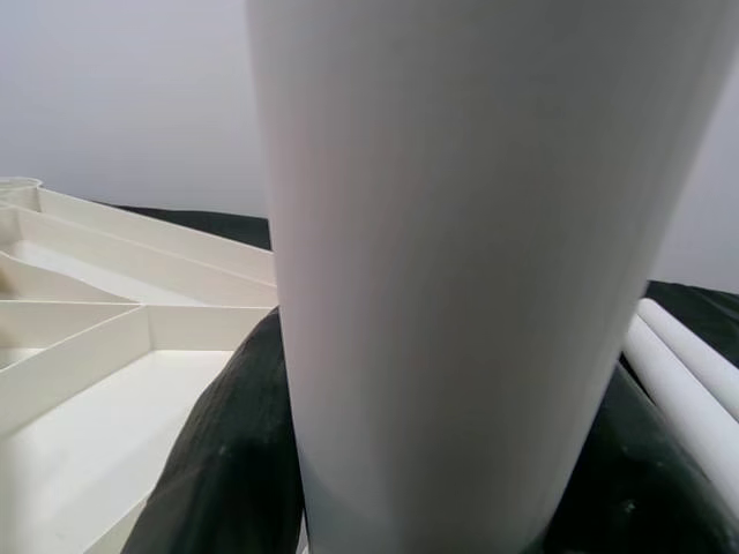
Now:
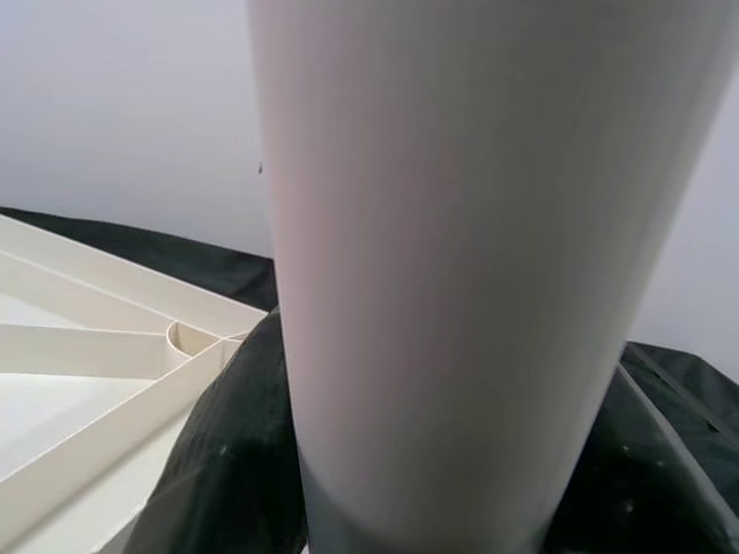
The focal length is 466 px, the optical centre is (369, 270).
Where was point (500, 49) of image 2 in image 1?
out of view
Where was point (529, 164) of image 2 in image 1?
out of view
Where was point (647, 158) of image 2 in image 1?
out of view
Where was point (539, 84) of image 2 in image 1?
out of view
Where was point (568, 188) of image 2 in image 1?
out of view
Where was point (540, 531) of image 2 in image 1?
on the gripper
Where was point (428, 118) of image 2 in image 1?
out of view
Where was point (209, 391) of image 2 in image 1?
on the gripper
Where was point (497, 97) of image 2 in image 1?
out of view
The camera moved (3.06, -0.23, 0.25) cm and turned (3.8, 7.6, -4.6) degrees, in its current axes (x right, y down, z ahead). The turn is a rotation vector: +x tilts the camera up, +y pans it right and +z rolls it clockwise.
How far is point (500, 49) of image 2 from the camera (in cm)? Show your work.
Same point in image 1: out of view, so can't triangulate
Depth by eye ≈ 4.1 cm
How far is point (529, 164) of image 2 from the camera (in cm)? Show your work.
Same point in image 1: out of view, so can't triangulate
Depth by eye ≈ 4.5 cm
